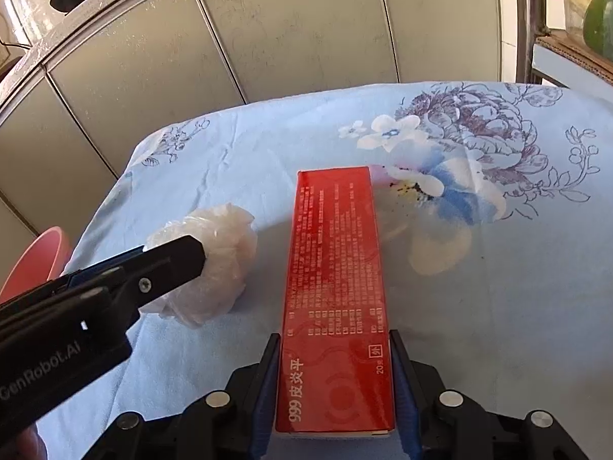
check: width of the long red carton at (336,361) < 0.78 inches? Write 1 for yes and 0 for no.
0

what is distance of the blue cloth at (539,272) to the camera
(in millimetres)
Roughly 131 millimetres

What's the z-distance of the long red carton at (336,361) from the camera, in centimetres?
Roughly 10.5 centimetres

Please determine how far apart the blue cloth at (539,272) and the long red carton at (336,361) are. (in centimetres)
Roughly 10.9 centimetres

